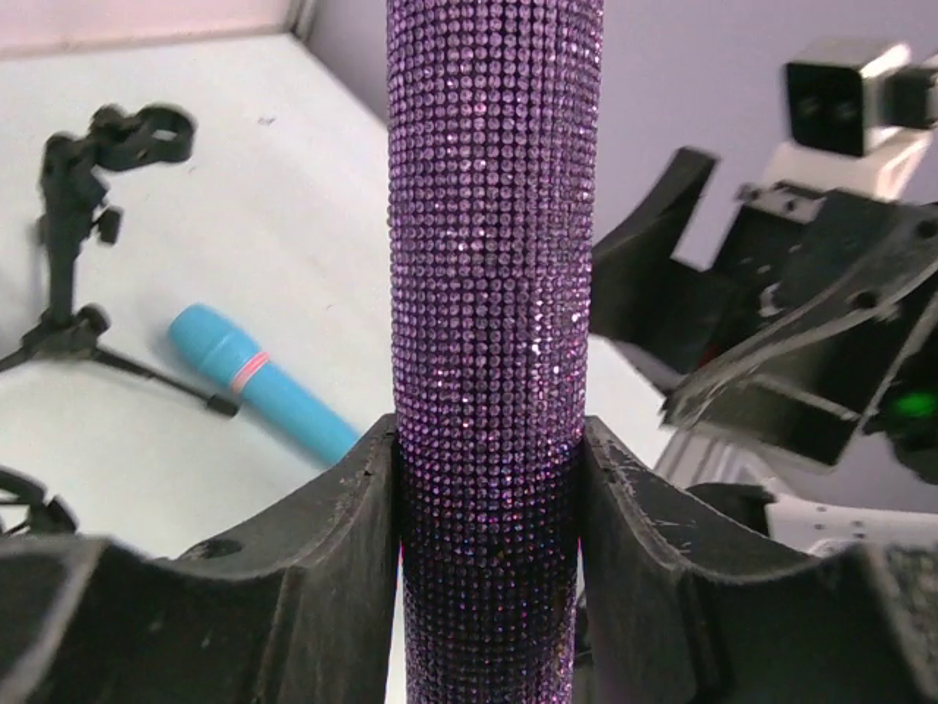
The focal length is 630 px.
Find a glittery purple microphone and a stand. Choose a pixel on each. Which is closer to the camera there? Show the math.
Glittery purple microphone: at (496, 59), depth ≈ 9.9 cm
Stand: at (138, 140), depth ≈ 33.6 cm
Depths: 9.9 < 33.6
Closer to the camera: glittery purple microphone
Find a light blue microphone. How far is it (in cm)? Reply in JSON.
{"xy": [216, 345], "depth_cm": 46.5}
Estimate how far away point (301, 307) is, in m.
0.574
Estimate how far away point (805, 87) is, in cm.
26.2
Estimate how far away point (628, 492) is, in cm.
9.9
